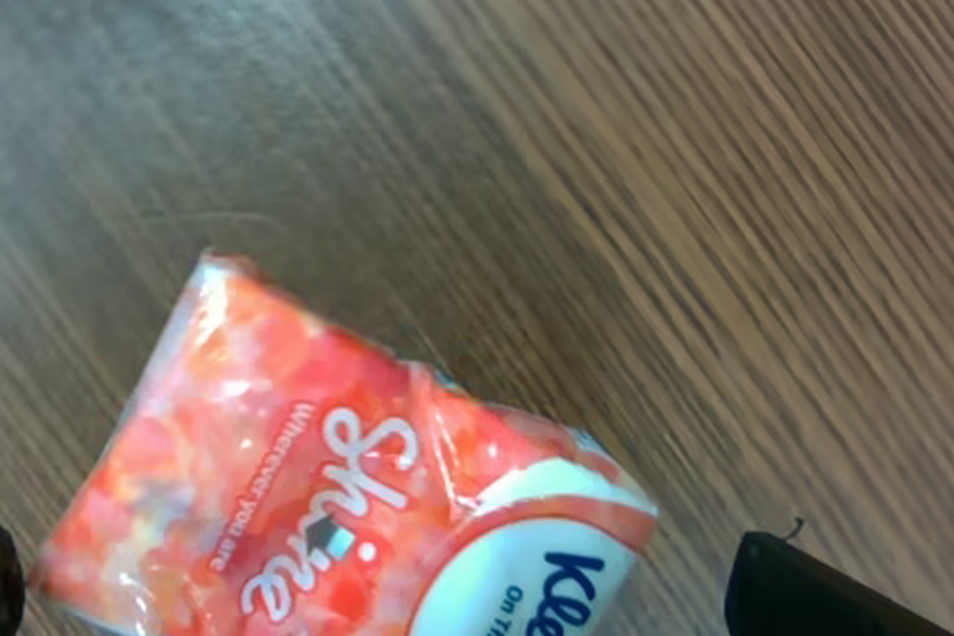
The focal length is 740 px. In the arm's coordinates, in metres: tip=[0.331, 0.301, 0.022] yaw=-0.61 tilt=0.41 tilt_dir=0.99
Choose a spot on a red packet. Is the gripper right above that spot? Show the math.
Red packet: pixel (360, 537)
Where the gripper would land: (373, 566)
Gap right in the image ≈ -0.001 m
Gap up in the image ≈ 0.005 m
Image right, in the arm's axes = (cos(yaw), sin(yaw)) = (cos(-0.61), sin(-0.61)) = (0.820, -0.573)
Image up, in the arm's axes = (-sin(yaw), cos(yaw)) = (0.573, 0.820)
Move = gap right · image right + gap up · image up = -0.001 · (0.820, -0.573) + 0.005 · (0.573, 0.820) = (0.002, 0.005) m
New position = tip + move = (0.331, 0.301) + (0.002, 0.005) = (0.333, 0.306) m
Distance to move = √(0.002² + 0.005²) = 0.005 m
Lined up (within 0.02 m)? 0.005 < 0.02, so yes
